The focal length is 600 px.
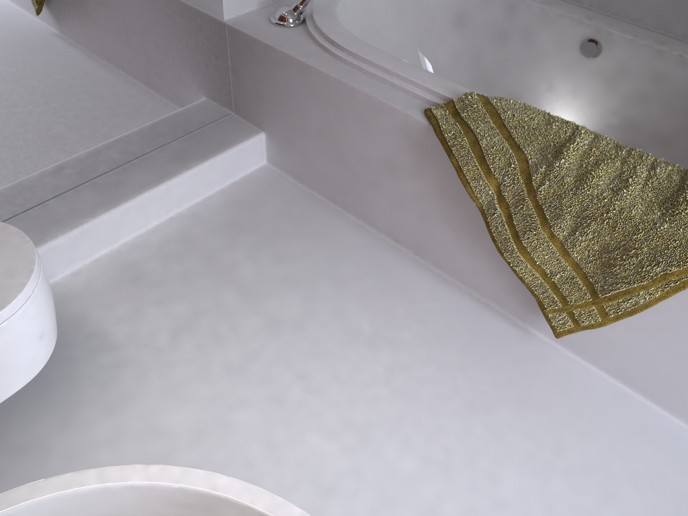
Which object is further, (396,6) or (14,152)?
(396,6)

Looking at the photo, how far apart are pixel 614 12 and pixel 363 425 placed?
1.68 meters

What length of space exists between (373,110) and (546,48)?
852 millimetres

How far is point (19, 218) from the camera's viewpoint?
167cm

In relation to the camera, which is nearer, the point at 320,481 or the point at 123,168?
the point at 320,481

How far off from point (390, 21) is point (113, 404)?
1.64m

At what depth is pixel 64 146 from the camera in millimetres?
1671

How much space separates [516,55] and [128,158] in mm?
1412

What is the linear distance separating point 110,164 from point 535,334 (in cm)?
135

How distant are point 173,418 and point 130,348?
0.25 meters

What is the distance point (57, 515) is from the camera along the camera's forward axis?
417 mm

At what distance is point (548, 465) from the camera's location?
137 centimetres

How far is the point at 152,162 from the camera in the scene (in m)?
1.88

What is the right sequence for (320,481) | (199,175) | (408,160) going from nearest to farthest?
(320,481), (408,160), (199,175)

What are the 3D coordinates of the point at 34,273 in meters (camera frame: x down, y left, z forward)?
(0.03, 0.58, 1.12)

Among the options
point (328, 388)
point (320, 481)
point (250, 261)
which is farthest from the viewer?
point (250, 261)

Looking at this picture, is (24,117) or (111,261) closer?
(24,117)

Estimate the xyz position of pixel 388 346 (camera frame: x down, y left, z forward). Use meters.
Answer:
(0.23, -0.12, 1.58)

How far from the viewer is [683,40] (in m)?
1.97

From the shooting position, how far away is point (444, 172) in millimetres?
1573

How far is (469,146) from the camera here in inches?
57.1

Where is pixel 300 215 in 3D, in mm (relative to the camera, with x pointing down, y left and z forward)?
(-138, 141, 1933)

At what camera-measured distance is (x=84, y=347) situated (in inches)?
60.0
